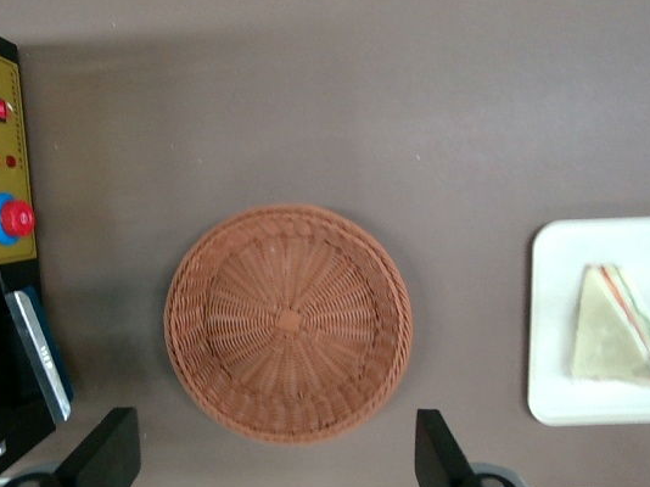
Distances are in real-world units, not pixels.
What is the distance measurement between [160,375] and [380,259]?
1.094 feet

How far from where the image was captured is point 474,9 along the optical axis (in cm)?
56.1

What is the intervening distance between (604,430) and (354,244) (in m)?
0.426

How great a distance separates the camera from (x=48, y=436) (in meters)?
0.584

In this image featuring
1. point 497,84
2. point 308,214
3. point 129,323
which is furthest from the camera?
point 129,323

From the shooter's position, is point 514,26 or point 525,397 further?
point 525,397

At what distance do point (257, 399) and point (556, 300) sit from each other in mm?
401

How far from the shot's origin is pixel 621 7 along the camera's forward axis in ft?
1.834

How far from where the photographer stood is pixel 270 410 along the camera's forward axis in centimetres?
58.9

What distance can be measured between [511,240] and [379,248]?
0.181 m

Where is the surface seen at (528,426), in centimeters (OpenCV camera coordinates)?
(27.1, 24.4, 62.0)

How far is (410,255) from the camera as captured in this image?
1.950ft

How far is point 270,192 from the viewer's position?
587 millimetres

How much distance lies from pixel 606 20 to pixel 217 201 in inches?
19.85

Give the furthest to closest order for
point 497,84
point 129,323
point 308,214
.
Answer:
point 129,323 → point 497,84 → point 308,214

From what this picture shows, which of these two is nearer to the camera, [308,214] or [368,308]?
[308,214]

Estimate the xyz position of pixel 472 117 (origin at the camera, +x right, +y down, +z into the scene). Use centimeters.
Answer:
(17.7, -15.0, 57.4)

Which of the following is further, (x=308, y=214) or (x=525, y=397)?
(x=525, y=397)

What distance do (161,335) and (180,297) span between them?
92 millimetres

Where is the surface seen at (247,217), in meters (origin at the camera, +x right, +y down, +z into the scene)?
(-0.088, -0.029, 0.535)

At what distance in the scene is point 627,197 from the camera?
1.913 feet

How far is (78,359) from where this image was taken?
2.018 ft

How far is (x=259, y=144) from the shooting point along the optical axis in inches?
22.86
